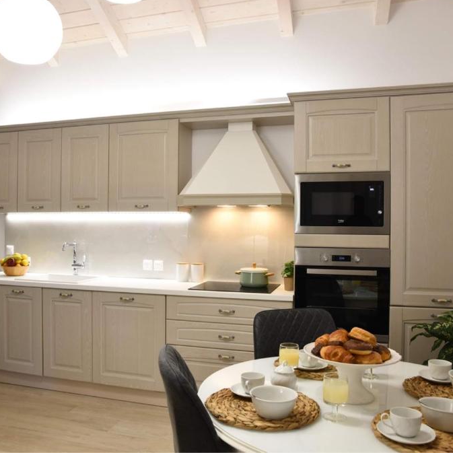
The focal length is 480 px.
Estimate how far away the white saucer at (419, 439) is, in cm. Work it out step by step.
Edge pixels: (376, 430), (436, 434)
Actual size ≈ 16.3 cm
Size in pixels = √((436 − 376)² + (434 − 430)²) = 60 px
Depth = focal length × actual size ÷ size in pixels = 480 × 16.3 ÷ 60 = 130.4 cm
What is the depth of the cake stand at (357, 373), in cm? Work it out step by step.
Edge pixels: (302, 350), (401, 358)
Actual size ≈ 33.1 cm
Size in pixels = √((401 − 302)² + (358 − 350)²) = 99 px
Depth = focal length × actual size ÷ size in pixels = 480 × 33.1 ÷ 99 = 160.5 cm
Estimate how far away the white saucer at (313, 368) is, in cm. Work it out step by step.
Edge pixels: (297, 366), (328, 366)
Actual size ≈ 12.8 cm
Size in pixels = 328 − 297 = 31 px
Depth = focal length × actual size ÷ size in pixels = 480 × 12.8 ÷ 31 = 198.2 cm
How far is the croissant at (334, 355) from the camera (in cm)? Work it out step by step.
Edge pixels: (320, 352), (352, 355)
Actual size ≈ 10.2 cm
Size in pixels = √((352 − 320)² + (355 − 352)²) = 32 px
Depth = focal length × actual size ÷ size in pixels = 480 × 10.2 ÷ 32 = 153.0 cm
